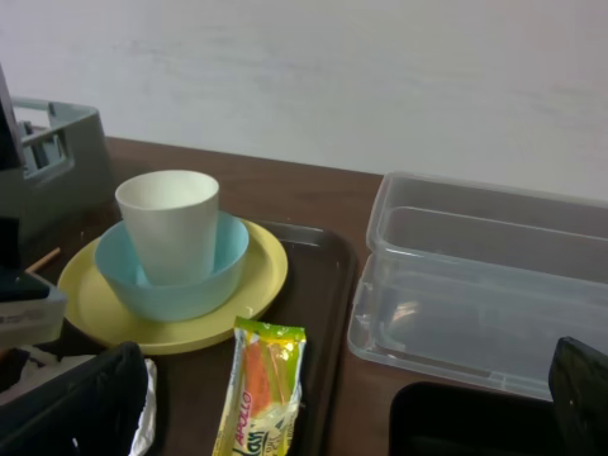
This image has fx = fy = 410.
Depth estimate for the point at 136,108, please.
651 mm

Which one is more in the foreground, the point at 549,156 or the point at 162,347?
the point at 162,347

Find the depth of the point at 322,204.
515 mm

At what distance from the camera does the point at 332,303 appear?
355 mm

how far away is the point at 366,196 from the camera in this shot
536 mm

what is distance of the point at 261,381 to the camera
265 mm

